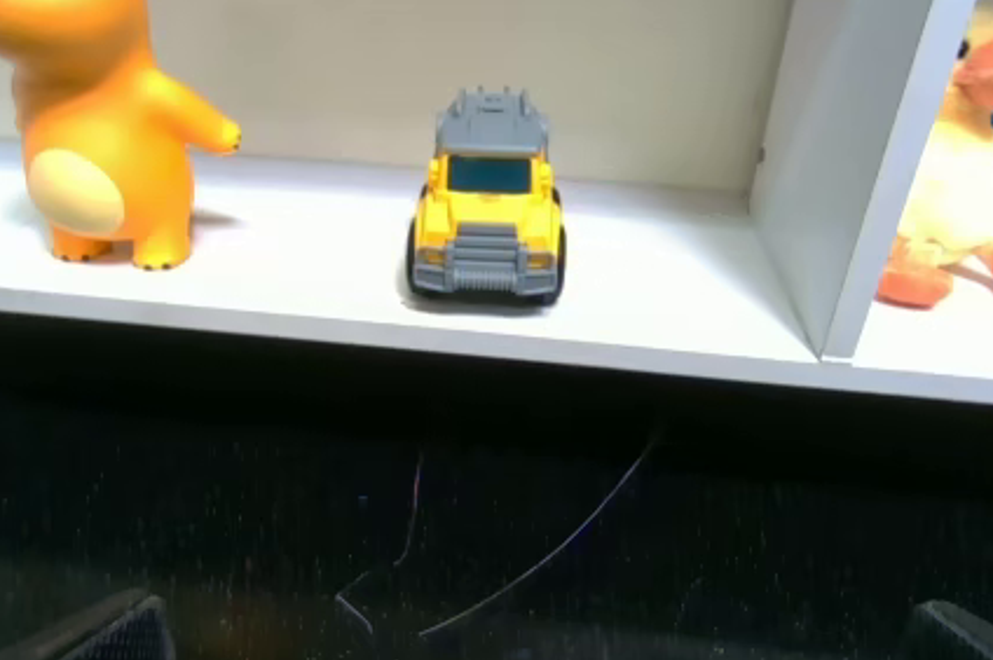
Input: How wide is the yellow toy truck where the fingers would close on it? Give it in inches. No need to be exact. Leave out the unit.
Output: 2
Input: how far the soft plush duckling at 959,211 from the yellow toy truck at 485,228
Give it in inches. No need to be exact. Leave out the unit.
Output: 8
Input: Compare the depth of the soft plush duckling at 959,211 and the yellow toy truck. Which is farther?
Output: soft plush duckling
